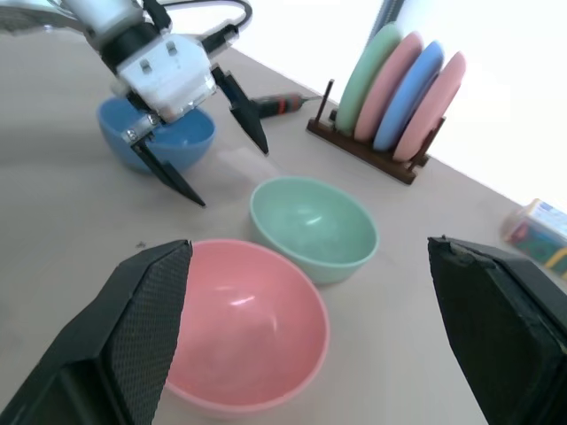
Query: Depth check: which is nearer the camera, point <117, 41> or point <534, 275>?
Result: Point <534, 275>.
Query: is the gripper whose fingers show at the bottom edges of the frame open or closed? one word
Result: Open
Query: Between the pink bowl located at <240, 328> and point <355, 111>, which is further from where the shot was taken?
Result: Point <355, 111>.
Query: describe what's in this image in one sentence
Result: A wrist camera view of a light tabletop with pink, green and blue bowls, a rack of colorful plates, a screwdriver-like tool, and another robot gripper near the blue bowl.
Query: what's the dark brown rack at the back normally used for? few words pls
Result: Holding plates upright
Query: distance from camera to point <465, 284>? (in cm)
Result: 7.8 cm.
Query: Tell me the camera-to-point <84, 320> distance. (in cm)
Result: 6.2 cm.
